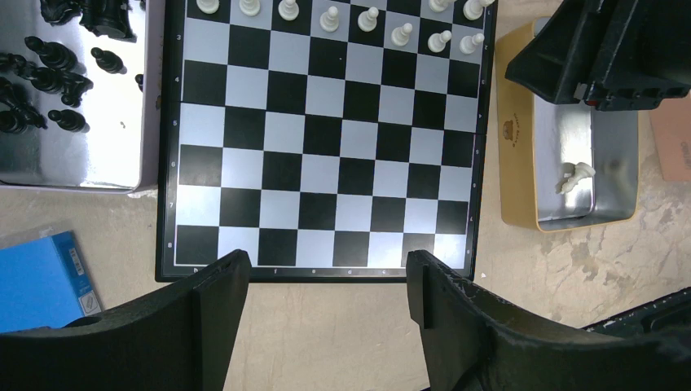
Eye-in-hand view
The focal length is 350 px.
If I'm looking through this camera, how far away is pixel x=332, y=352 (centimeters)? 32.6
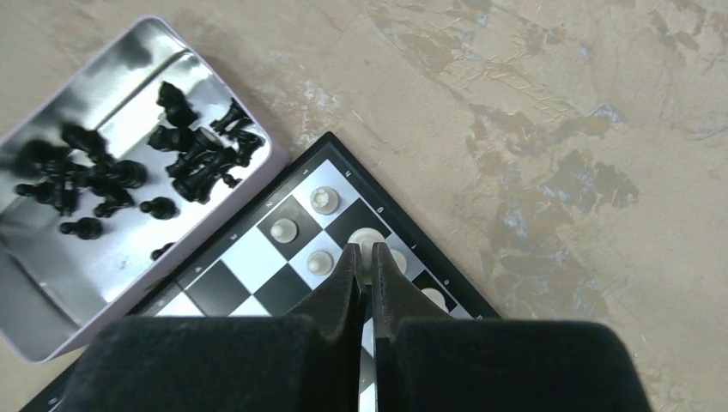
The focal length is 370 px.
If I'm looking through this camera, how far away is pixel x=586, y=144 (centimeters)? 26.0
